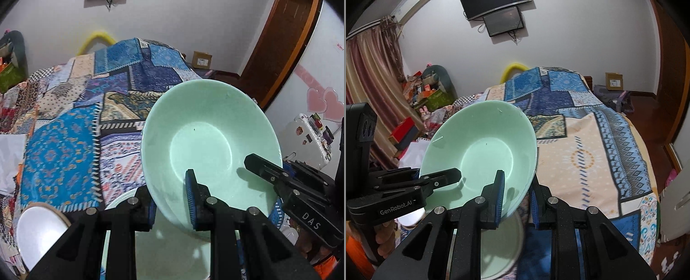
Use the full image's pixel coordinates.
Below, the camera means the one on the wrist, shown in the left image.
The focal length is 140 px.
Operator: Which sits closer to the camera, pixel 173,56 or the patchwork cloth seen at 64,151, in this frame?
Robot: patchwork cloth seen at 64,151
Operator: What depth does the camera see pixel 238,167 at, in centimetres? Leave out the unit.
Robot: 14.6
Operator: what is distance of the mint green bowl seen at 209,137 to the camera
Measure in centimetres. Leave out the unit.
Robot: 15.4
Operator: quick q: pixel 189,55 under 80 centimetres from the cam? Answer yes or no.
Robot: no
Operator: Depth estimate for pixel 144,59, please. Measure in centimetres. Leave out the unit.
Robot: 57.1
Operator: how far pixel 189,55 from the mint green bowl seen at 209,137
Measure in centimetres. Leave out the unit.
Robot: 176.9
